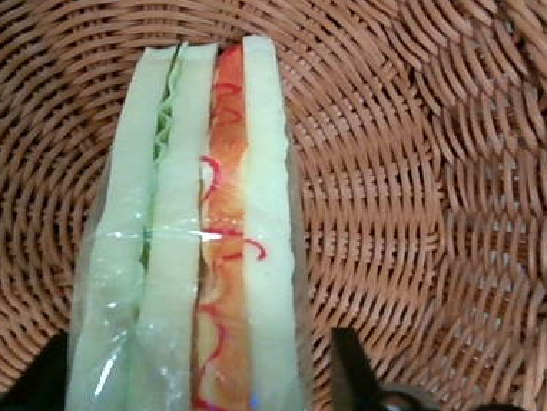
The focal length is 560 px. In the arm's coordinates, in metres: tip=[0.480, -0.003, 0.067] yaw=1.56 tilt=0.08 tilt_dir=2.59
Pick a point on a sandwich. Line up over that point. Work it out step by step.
Sandwich: pixel (191, 281)
Where the gripper would land: (241, 336)
Offset right in the picture ≈ -0.010 m
Offset up in the picture ≈ 0.028 m
Picture right, in the arm's axes = (cos(yaw), sin(yaw)) = (cos(1.56), sin(1.56)) = (0.011, 1.000)
Picture up, in the arm's axes = (-sin(yaw), cos(yaw)) = (-1.000, 0.011)
Move = offset right × picture right + offset up × picture up = -0.010 × (0.011, 1.000) + 0.028 × (-1.000, 0.011) = (-0.028, -0.010) m
New position = tip + move = (0.480, -0.003) + (-0.028, -0.010) = (0.452, -0.013) m
Distance to move = √((-0.028)² + (-0.010)²) = 0.030 m
Lined up before the move (within 0.02 m)? 0.030 ≥ 0.02, so no
